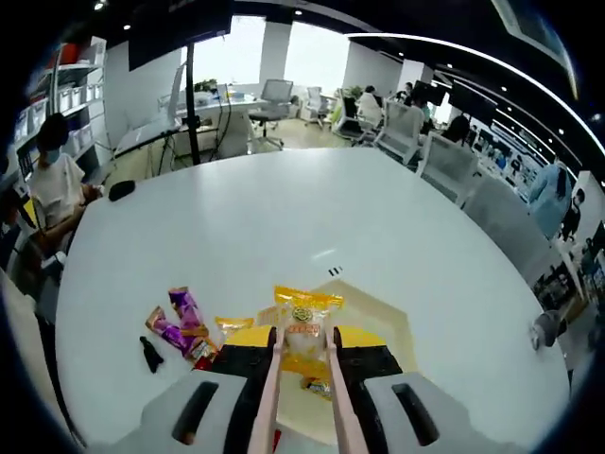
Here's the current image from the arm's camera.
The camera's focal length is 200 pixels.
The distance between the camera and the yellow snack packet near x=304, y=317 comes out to 12.9 cm.
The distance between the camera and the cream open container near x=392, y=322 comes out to 23.6 cm.
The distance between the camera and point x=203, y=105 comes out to 150.2 cm.
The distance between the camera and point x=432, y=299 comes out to 29.3 cm.
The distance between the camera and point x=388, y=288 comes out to 30.5 cm.
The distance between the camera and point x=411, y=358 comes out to 19.1 cm.
